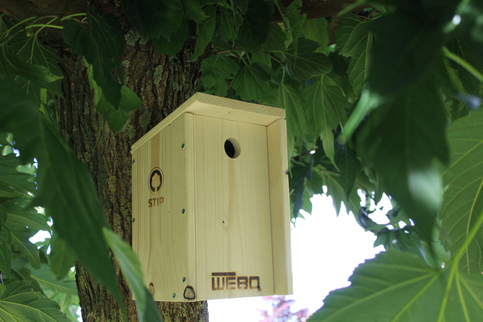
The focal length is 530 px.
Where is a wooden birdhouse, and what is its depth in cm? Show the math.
Position in the image: (212, 203)
Edge pixels: (209, 298), (217, 97)
Apparent size = sqrt((217 - 209)^2 + (298 - 97)^2) = 201 px
Physical size ≈ 30.0 cm
Distance = focal length * physical size / apparent size = 530 * 30.0 / 201 = 79.1 cm
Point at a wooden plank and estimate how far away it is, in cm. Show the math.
Position in the image: (163, 214)
Edge pixels: (163, 131), (164, 300)
Apparent size = sqrt((164 - 163)^2 + (300 - 131)^2) = 169 px
Physical size ≈ 25.2 cm
Distance = focal length * physical size / apparent size = 530 * 25.2 / 169 = 79.0 cm
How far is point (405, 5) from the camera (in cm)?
37.4
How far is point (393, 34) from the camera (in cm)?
37.4
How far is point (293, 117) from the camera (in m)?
0.909
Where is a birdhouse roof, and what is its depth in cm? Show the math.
Position in the image: (218, 111)
Edge pixels: (132, 145), (284, 110)
Apparent size = sqrt((284 - 132)^2 + (145 - 110)^2) = 156 px
Physical size ≈ 23.2 cm
Distance = focal length * physical size / apparent size = 530 * 23.2 / 156 = 78.8 cm
